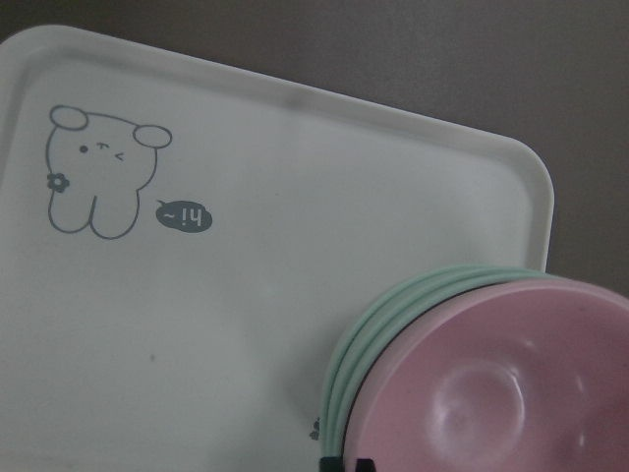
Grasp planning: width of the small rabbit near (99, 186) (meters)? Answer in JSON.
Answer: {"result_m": 0.048}
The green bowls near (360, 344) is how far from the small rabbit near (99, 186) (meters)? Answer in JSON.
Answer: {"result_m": 0.151}
